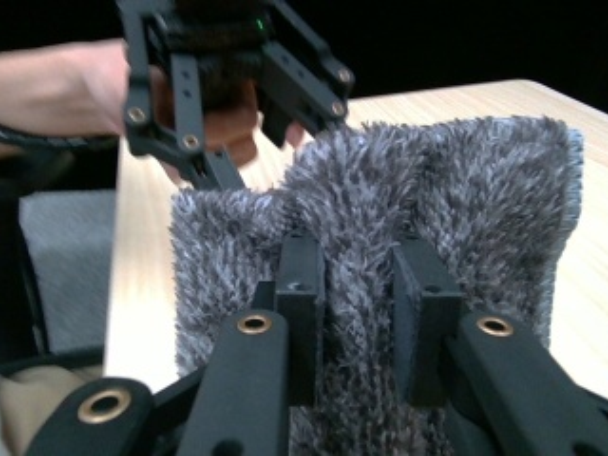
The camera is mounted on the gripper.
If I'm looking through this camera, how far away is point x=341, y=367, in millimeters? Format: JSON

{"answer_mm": 88}

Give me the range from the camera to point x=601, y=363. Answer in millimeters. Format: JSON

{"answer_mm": 244}

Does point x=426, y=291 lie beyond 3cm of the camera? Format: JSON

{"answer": true}

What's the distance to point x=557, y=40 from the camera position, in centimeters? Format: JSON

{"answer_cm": 127.4}

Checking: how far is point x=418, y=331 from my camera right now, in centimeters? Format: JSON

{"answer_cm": 7.2}

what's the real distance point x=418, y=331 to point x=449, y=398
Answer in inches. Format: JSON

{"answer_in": 0.5}

